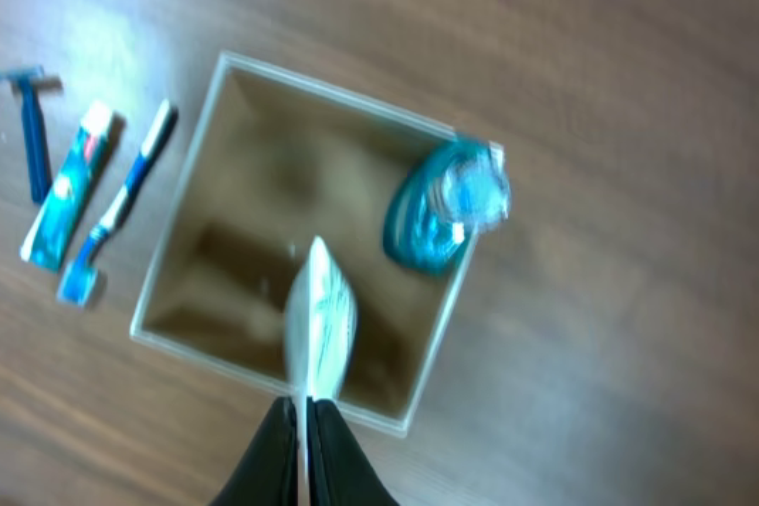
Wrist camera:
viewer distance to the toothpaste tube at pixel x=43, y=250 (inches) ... 15.2
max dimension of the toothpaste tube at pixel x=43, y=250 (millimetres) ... 147
